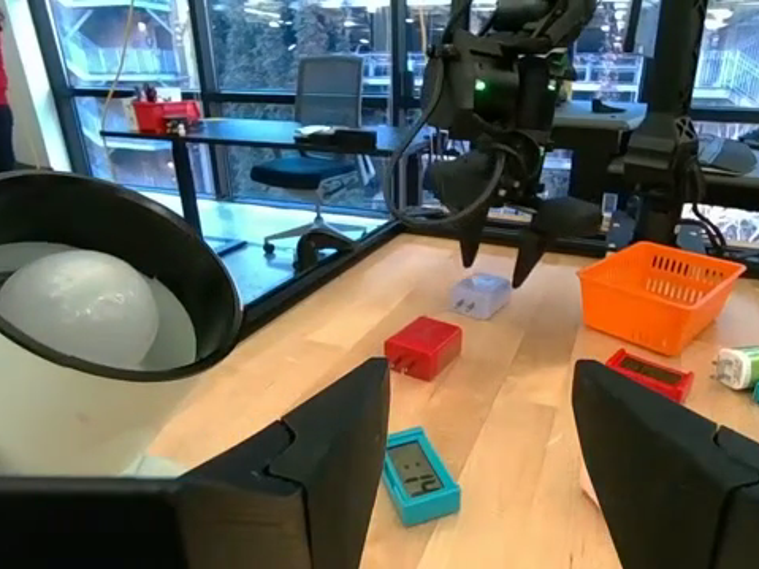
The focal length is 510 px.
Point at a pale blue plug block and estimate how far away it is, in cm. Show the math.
Pixel: (482, 292)
Edges: (452, 289), (506, 302)
Size in the image = sqrt((506 - 452)^2 + (302 - 289)^2) = 56 px
Physical size ≈ 5.9 cm
Depth = focal length * physical size / size in the image = 510 * 5.9 / 56 = 53.7 cm
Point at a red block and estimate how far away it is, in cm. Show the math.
Pixel: (425, 346)
Edges: (388, 338), (455, 357)
Size in the image = sqrt((455 - 388)^2 + (357 - 338)^2) = 70 px
Physical size ≈ 6.0 cm
Depth = focal length * physical size / size in the image = 510 * 6.0 / 70 = 43.7 cm
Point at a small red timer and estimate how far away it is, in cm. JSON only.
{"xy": [637, 365], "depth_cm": 43.0}
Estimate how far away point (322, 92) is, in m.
2.962
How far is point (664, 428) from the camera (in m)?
0.072
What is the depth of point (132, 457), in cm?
21.1
